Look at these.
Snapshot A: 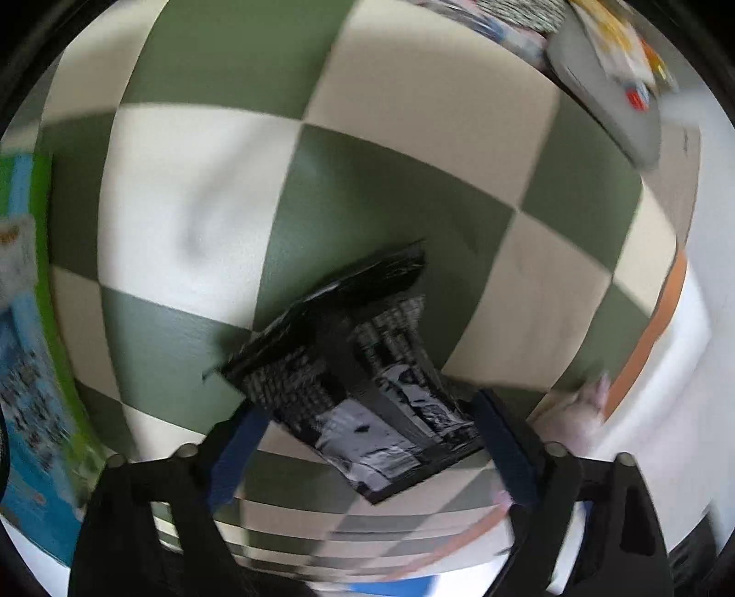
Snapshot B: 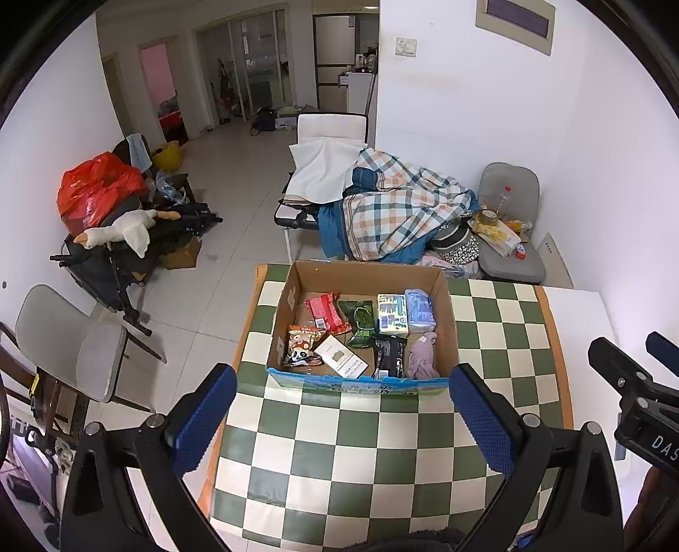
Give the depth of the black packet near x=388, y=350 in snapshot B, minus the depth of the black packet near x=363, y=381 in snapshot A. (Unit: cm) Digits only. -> 41.6
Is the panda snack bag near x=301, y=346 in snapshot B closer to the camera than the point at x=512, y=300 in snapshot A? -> no
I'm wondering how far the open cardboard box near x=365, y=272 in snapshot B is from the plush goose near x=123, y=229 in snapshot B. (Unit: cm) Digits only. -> 140.9
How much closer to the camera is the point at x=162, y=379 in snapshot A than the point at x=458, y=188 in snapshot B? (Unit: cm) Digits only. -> 102.2
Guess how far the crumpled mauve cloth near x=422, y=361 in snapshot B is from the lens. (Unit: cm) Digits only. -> 48.2
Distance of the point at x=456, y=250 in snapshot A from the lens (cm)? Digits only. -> 8.7
